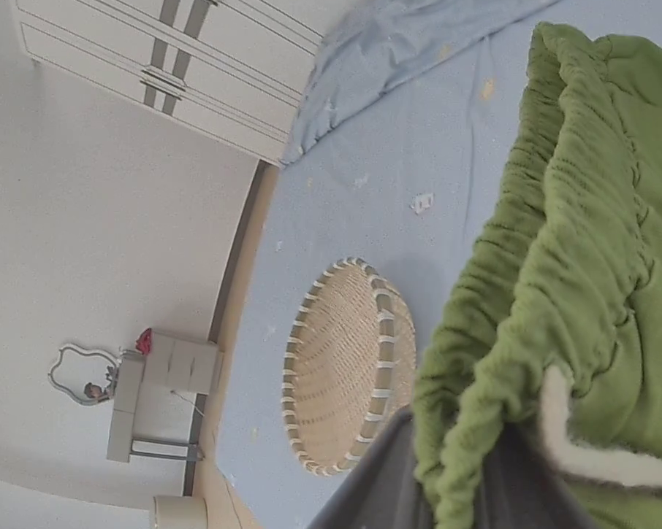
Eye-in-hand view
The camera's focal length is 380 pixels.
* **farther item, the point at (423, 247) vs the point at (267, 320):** The point at (267, 320).
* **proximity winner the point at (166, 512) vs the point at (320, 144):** The point at (320, 144).
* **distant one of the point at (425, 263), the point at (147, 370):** The point at (147, 370).
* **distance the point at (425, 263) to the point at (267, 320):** 57.6 cm.
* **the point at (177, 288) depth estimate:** 310.6 cm.
